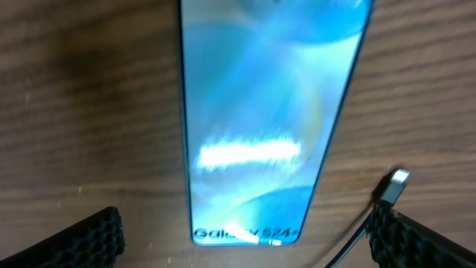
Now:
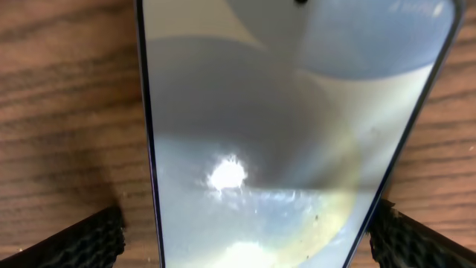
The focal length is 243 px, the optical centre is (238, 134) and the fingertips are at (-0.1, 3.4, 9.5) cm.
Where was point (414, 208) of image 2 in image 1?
[356, 148]
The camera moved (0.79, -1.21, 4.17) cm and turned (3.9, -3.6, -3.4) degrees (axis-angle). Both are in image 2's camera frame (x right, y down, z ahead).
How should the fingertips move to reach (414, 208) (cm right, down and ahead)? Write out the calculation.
Same point in image 1: (356, 148)
Lens distortion: small
With the camera's turn undone = (356, 148) rotated by (-3.9, 3.6, 3.4) degrees = (375, 173)
Disparity in x = 375 − 414 = -39 px
Pixels from centre = 375 − 238 = 137 px
Depth = (focal length × move right − pixels from centre × move ahead) / disparity = (243 × 0.79 − 137 × 4.17) / (-39) = (191.97 − 571.29) / (-39) = -379.32 / (-39) = 9.7 cm
Right of the camera = (x − centre x) × depth / focal length = (414 − 238) × 9.7 / 243 = 7.0 cm
Down from the camera = (y − centre y) × depth / focal length = (208 − 134) × 9.7 / 243 = 3.0 cm
Offset = (right, down, depth) − fingertips = (7.0, 3.0, 9.7) − (-0.1, 3.4, 9.5) = (7.1, -0.4, 0.2) cm
Between the fingers? no
